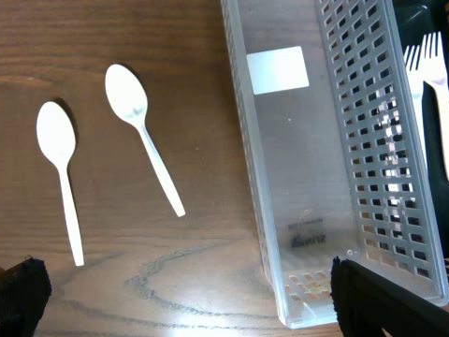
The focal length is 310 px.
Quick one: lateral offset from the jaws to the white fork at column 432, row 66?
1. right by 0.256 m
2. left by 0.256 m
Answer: 1
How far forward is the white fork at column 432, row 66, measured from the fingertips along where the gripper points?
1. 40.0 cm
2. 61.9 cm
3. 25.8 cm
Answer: 3
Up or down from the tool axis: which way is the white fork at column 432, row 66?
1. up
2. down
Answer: 1
